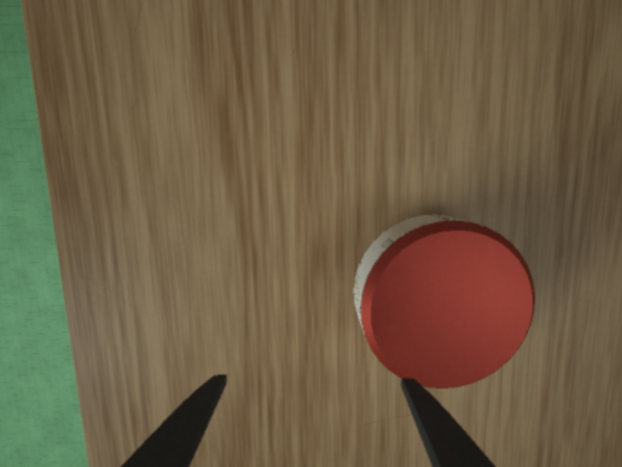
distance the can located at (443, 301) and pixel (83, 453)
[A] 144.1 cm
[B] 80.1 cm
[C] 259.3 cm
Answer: [A] 144.1 cm
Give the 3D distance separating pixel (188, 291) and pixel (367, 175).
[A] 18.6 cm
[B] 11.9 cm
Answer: [B] 11.9 cm
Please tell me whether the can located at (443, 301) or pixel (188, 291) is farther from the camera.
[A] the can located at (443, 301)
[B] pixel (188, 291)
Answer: [B] pixel (188, 291)
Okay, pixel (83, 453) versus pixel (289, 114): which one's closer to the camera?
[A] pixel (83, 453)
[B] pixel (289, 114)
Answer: [B] pixel (289, 114)
